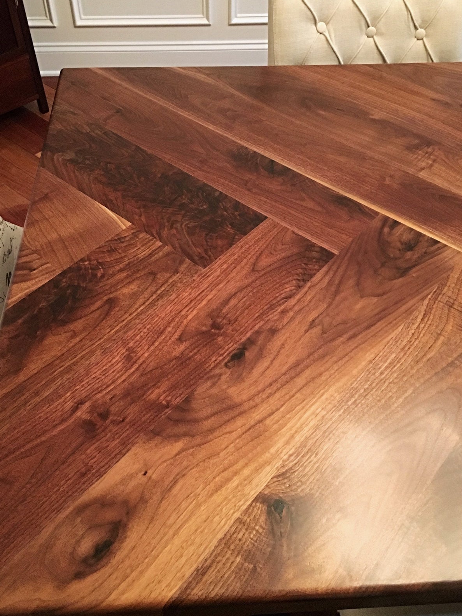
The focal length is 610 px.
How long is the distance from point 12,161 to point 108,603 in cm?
190

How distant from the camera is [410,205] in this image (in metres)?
0.92

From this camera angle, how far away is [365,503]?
0.60 metres

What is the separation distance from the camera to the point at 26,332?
0.74 metres

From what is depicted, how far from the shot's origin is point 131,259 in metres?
0.84

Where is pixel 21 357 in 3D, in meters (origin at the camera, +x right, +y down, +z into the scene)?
(-0.25, 0.06, 0.72)

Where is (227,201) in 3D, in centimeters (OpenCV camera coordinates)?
(-1, -16, 93)

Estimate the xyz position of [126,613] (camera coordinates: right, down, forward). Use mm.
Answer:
(-91, 267, 540)

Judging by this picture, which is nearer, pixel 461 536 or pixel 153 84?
pixel 461 536

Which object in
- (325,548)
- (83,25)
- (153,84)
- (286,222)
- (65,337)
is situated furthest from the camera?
(83,25)

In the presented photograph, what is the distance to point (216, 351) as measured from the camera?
0.73m

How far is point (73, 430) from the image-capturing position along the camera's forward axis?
653mm

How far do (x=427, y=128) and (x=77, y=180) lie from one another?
1.99 ft

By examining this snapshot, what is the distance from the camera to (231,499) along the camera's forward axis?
0.60 metres

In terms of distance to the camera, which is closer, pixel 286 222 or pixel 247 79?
pixel 286 222

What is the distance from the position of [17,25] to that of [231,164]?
1496 millimetres

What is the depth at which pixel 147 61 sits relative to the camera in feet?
8.16

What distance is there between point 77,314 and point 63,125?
1.49 feet

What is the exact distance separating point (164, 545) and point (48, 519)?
12 cm

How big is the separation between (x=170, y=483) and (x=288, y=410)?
15 cm

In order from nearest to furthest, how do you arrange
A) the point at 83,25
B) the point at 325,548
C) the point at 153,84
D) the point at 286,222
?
the point at 325,548 < the point at 286,222 < the point at 153,84 < the point at 83,25

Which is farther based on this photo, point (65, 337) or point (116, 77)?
point (116, 77)

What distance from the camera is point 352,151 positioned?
39.7 inches
